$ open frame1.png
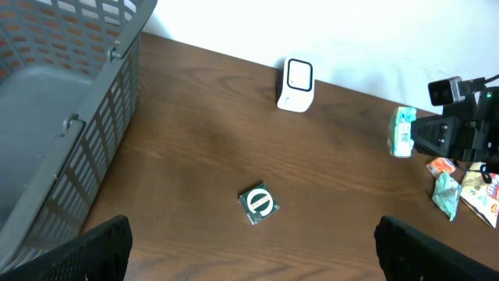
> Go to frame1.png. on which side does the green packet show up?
right
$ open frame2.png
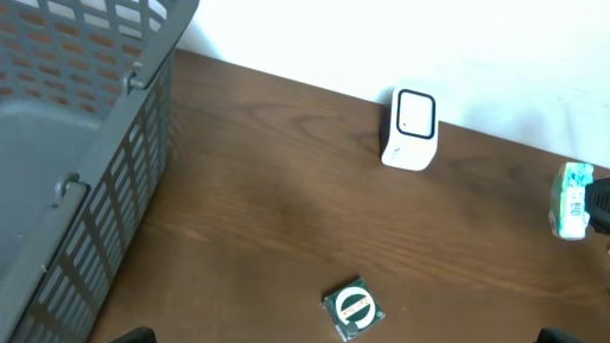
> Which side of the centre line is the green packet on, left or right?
right
